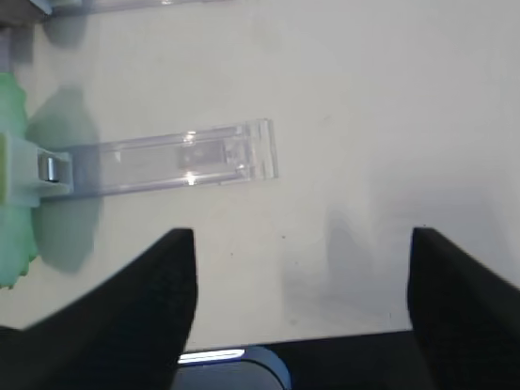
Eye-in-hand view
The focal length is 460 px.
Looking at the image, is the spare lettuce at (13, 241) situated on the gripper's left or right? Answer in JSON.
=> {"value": "left"}
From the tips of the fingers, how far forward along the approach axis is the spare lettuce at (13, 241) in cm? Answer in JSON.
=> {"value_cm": 11.2}
